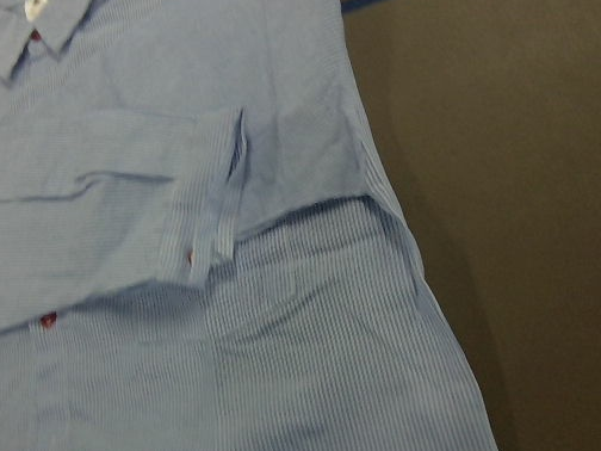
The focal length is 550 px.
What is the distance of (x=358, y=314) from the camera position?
30.6cm

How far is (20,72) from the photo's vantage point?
0.45 metres

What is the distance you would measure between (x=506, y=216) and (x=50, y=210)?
312 millimetres

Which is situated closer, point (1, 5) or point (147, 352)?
point (147, 352)

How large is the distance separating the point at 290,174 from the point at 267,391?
0.427ft

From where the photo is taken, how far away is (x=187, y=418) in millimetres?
324

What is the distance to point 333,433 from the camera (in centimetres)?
29.4

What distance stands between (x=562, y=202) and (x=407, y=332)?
4.06 inches

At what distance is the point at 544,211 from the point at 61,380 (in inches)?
12.39

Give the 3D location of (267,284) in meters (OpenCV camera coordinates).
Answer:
(-0.020, 0.035, 0.327)

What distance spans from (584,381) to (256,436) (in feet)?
0.56

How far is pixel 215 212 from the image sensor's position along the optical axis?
351 millimetres

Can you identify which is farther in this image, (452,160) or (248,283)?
(248,283)

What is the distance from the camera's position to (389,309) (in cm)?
30.0

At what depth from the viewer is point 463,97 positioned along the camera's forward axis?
1.044 feet

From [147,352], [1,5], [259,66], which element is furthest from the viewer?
[1,5]

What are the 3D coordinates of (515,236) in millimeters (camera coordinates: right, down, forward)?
(111, 6, 290)

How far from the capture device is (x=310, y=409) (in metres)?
0.30

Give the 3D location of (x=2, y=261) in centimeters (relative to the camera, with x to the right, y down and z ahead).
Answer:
(-22.2, 2.7, 40.3)

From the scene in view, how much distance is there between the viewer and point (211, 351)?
1.082ft

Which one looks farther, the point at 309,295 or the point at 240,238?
the point at 240,238

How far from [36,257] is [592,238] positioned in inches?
14.02

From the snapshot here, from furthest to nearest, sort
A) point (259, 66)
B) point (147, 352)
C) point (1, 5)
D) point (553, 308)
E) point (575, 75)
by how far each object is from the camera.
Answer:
point (1, 5), point (259, 66), point (147, 352), point (575, 75), point (553, 308)
